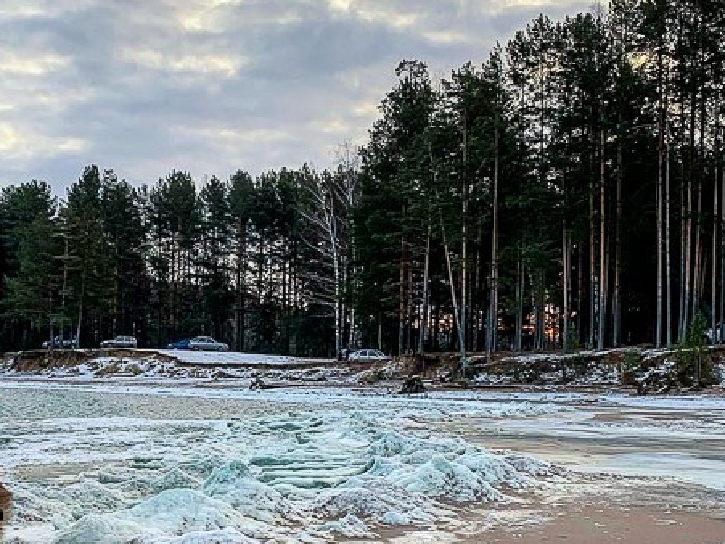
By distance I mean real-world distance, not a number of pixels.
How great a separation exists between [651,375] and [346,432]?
24.8 m

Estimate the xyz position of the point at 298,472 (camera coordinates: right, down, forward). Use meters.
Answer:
(-0.95, 2.91, 11.93)

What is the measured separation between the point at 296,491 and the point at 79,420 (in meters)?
14.5

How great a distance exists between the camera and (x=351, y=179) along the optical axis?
2489 inches

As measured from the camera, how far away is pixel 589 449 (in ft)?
53.3

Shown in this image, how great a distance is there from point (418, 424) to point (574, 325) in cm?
3625

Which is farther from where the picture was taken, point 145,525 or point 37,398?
point 37,398

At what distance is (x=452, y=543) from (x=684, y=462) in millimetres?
7904

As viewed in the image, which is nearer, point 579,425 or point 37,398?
point 579,425

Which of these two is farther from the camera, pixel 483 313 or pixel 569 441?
pixel 483 313

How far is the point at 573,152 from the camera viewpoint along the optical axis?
49.2 meters

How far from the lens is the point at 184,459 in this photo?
13.0 m

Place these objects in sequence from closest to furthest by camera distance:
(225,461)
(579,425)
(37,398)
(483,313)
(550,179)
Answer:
(225,461), (579,425), (37,398), (550,179), (483,313)

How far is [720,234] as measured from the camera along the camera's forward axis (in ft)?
145

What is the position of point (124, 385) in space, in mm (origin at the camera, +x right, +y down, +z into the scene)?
(-15431, 7367, 51763)

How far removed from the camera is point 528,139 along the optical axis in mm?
50720

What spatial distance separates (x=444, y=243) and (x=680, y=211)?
11567mm

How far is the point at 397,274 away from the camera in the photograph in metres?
57.0

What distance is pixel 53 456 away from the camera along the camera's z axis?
1361 centimetres

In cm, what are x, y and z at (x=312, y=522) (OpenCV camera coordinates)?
(-51, 252, 826)

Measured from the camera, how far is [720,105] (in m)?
43.1

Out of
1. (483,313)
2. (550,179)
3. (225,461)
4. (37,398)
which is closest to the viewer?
(225,461)

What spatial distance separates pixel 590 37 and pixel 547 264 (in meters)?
11.6
